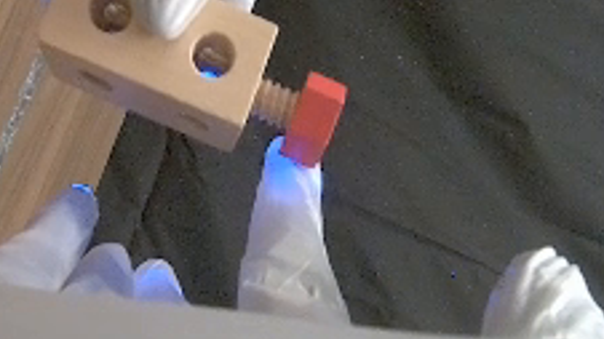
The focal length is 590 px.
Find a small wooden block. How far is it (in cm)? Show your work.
Location: (129, 65)
Endpoints: (52, 1), (255, 90)
Span in pixels = √((255 − 52)² + (90 − 1)²) = 222 px
Physical span ≈ 6.0 cm
Depth = focal length × physical span / span in pixels = 590 × 6.0 / 222 = 15.9 cm
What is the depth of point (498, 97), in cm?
71.1
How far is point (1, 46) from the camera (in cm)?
30.7
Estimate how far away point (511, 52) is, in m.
0.729
